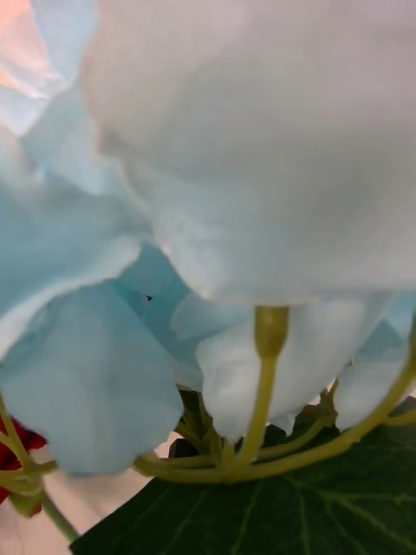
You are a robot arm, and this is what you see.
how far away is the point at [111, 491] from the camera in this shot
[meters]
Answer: It's about 0.164 meters away.
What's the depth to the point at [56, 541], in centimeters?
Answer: Close to 18.4 centimeters.
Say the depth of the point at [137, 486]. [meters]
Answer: The camera is 0.158 meters from the point at [137, 486].
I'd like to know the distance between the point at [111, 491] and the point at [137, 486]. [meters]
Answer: Roughly 0.016 meters.
